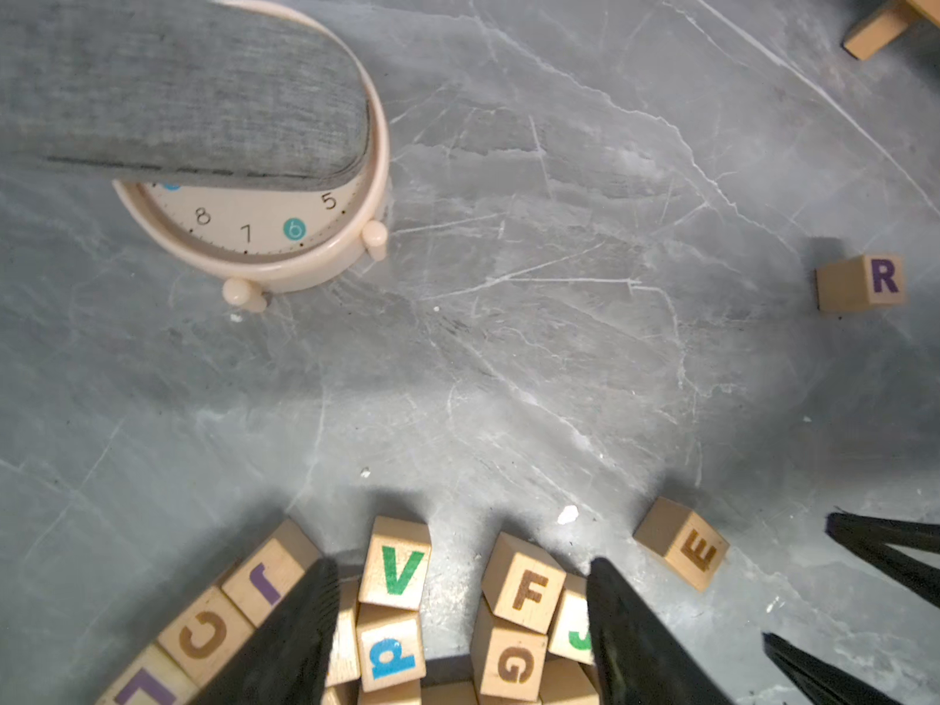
<question>How far forward, along the gripper's axis, is the wooden block at [673, 532] from the tips of the jaws? Measure in centimeters. Tell me briefly.</question>
<answer>9.1 cm ahead.</answer>
<question>Relative to my fingertips, how far to the side is the wooden block at [673, 532]? Measure in centimeters. Tell me briefly.</question>
<answer>11.4 cm right, roughly.</answer>
